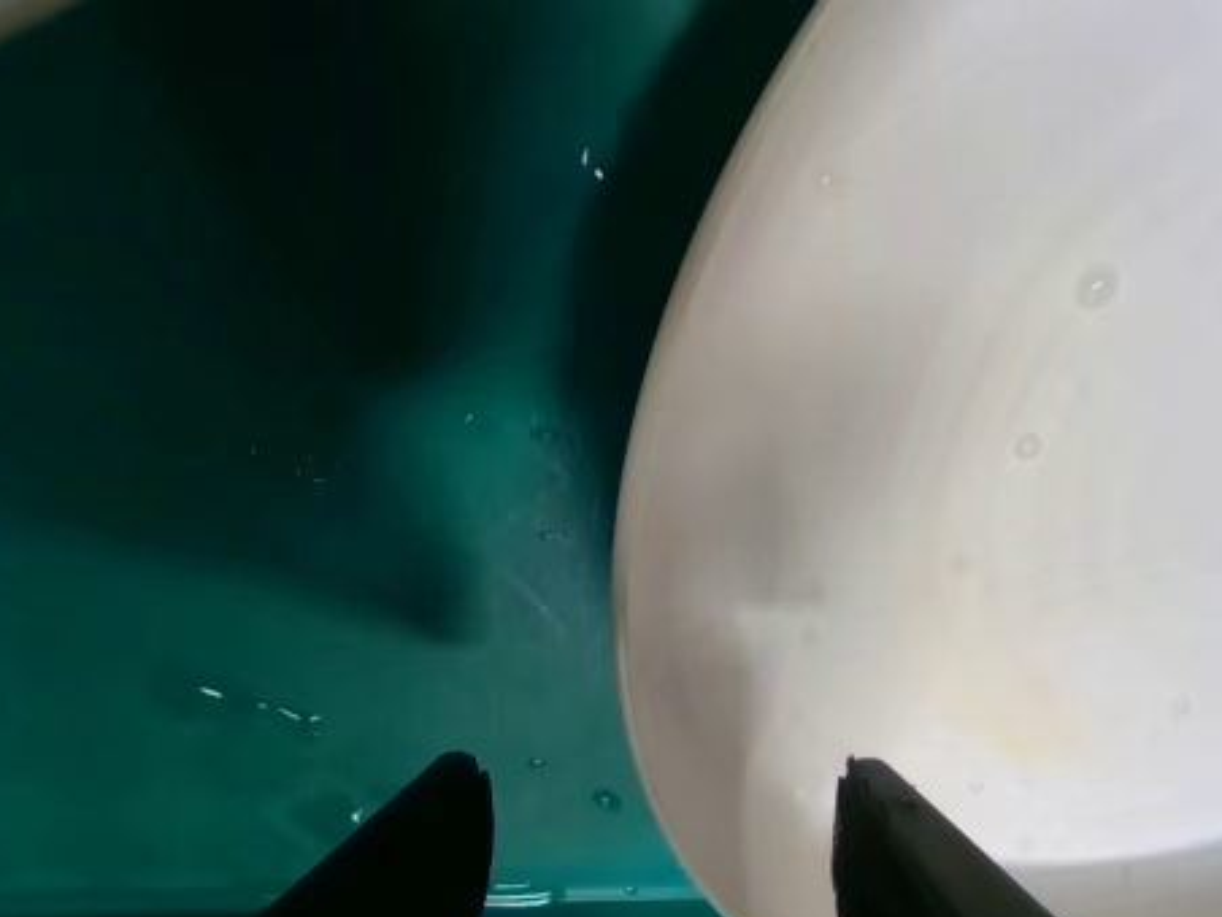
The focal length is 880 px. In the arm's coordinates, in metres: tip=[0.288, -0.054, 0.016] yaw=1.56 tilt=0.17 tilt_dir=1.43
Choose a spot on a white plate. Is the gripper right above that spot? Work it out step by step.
White plate: pixel (1071, 518)
Going straight down, the gripper lands at: (629, 679)
Error right in the image ≈ 0.061 m
Error up in the image ≈ 0.017 m
Image right, in the arm's axes = (cos(yaw), sin(yaw)) = (cos(1.56), sin(1.56)) = (0.011, 1.000)
Image up, in the arm's axes = (-sin(yaw), cos(yaw)) = (-1.000, 0.011)
Move = error right × image right + error up × image up = 0.061 × (0.011, 1.000) + 0.017 × (-1.000, 0.011) = (-0.016, 0.061) m
Goal = tip + move = (0.288, -0.054) + (-0.016, 0.061) = (0.272, 0.007) m
Length of the move = √((-0.016)² + 0.061²) = 0.063 m
Lined up (within 0.02 m)? 0.063 ≥ 0.02, so no
